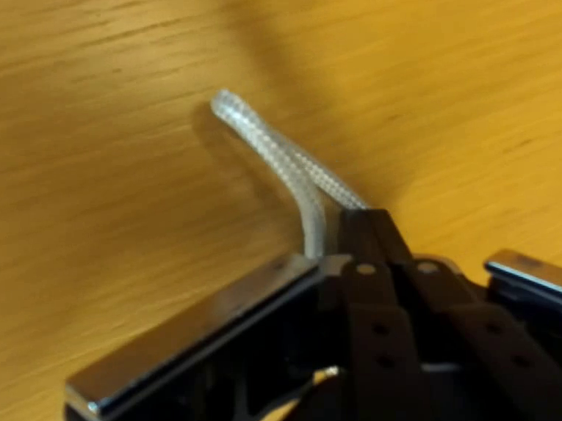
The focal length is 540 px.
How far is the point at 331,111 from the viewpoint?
166 mm

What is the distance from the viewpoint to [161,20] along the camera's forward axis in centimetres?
14.8

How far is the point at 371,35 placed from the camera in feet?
0.550

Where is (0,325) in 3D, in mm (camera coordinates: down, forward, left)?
(31, 145, 75)

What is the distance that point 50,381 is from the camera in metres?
0.151

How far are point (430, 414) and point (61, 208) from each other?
0.362 feet

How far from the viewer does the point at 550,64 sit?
18.9 centimetres

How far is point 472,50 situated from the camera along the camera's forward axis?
179mm

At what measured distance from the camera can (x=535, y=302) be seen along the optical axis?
0.386 feet

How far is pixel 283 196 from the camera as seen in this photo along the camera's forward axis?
0.165 m

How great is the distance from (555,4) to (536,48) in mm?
17

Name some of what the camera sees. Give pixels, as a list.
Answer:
- string (256,135)

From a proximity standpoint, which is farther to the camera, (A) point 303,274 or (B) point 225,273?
(B) point 225,273

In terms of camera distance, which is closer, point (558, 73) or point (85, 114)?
point (85, 114)

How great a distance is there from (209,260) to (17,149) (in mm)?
60

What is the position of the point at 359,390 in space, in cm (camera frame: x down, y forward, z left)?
(2.7, 8.0, -1.2)

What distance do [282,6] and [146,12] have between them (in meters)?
0.040

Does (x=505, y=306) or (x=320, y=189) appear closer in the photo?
(x=505, y=306)
